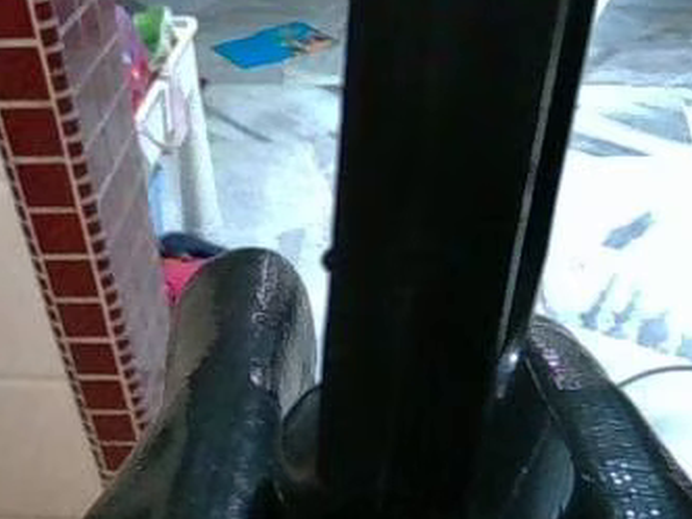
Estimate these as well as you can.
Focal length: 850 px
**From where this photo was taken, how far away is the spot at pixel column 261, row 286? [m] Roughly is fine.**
0.09 m

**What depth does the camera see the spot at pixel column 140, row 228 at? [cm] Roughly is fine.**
88 cm

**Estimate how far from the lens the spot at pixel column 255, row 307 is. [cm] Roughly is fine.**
9 cm

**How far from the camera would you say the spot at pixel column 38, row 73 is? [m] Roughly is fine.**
0.66 m

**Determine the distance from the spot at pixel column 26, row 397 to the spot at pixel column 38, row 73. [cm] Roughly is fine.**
37 cm

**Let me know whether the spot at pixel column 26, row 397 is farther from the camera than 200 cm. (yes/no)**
no

